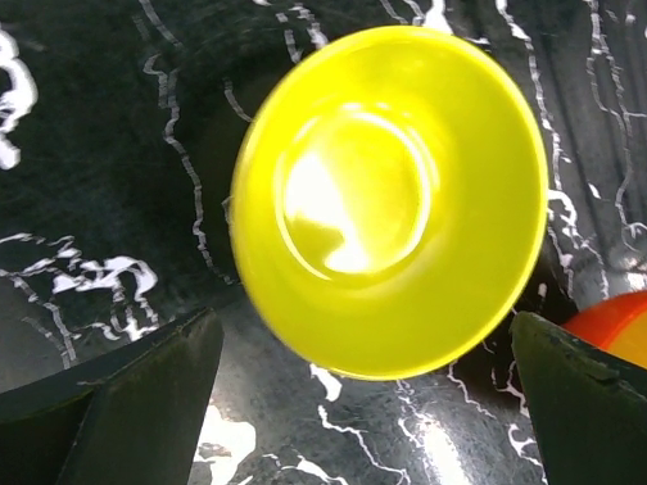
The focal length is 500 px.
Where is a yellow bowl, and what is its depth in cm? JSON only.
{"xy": [389, 190], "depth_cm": 20.3}
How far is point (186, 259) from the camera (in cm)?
18.4
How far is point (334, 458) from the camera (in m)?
0.23
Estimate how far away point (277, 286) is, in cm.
16.8
